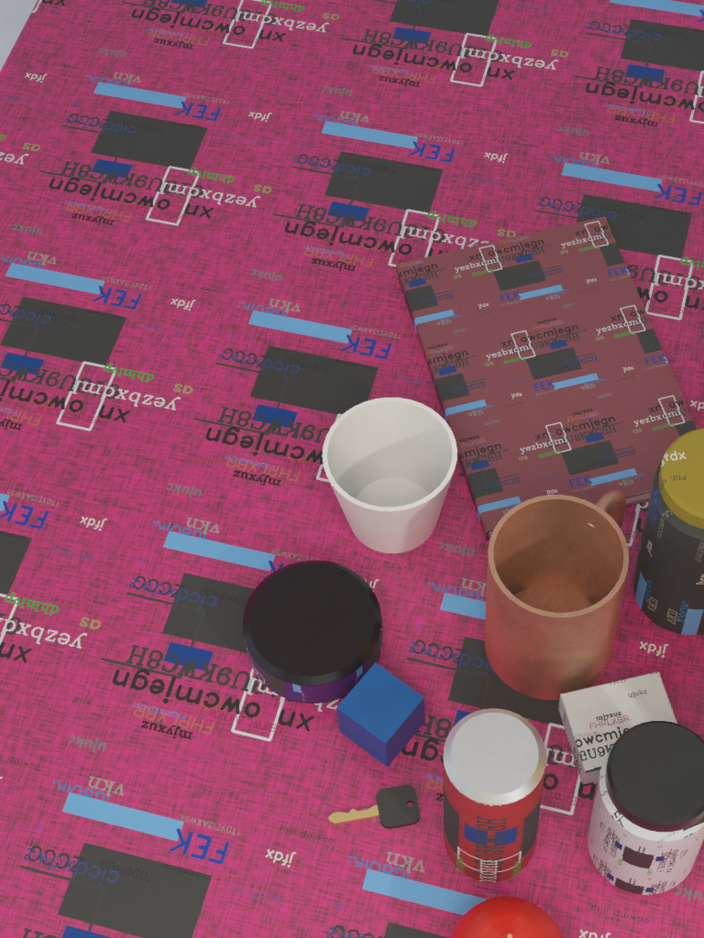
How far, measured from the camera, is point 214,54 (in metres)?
1.32

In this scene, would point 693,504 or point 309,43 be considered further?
point 309,43

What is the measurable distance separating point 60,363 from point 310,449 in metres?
0.19

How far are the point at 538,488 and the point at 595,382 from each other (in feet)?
0.30

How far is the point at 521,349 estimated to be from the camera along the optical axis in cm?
114.3

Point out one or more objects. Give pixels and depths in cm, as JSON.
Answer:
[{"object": "can", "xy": [313, 631], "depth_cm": 101.3}, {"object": "book", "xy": [544, 367], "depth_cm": 113.4}]

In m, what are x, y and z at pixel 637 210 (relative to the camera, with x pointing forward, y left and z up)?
(1.218, -0.208, 0.188)

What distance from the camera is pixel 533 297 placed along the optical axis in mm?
1165

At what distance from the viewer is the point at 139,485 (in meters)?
1.11

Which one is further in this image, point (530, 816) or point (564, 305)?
point (564, 305)

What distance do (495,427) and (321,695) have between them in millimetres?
223

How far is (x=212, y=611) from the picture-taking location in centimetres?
106.3

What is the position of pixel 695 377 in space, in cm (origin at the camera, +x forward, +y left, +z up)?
(113.8, -23.3, 6.2)

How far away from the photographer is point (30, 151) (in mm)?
1277

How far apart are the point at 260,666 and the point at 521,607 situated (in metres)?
0.17

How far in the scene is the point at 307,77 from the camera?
1304mm

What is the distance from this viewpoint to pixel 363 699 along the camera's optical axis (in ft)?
3.23

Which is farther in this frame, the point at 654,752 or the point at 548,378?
the point at 548,378
